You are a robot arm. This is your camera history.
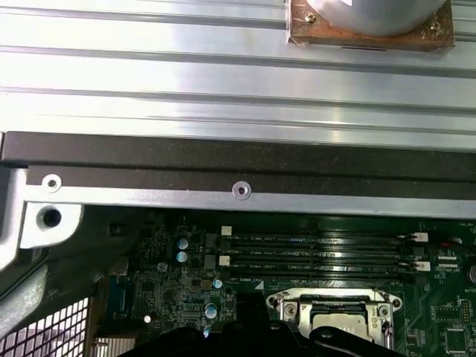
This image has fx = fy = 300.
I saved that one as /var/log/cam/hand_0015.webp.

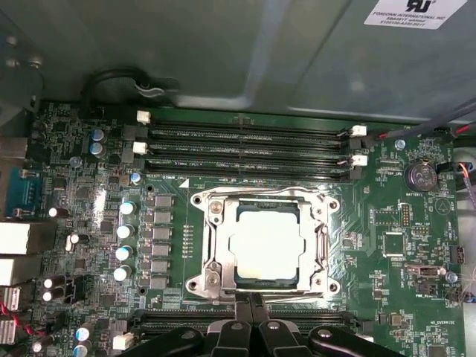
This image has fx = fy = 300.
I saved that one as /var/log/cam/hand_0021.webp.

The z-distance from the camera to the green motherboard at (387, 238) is 21 cm.
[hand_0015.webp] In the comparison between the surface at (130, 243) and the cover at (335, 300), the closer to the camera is the surface at (130, 243).
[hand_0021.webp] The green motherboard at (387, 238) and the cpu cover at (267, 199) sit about 9 cm from each other.
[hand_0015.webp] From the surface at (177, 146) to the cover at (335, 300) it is 19 cm.
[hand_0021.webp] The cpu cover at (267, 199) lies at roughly 20 cm from the camera.
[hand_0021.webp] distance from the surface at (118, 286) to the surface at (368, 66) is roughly 19 cm
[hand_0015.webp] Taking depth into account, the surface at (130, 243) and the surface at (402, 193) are 14 cm apart.
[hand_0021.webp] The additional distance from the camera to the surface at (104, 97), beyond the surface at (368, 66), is 5 cm.
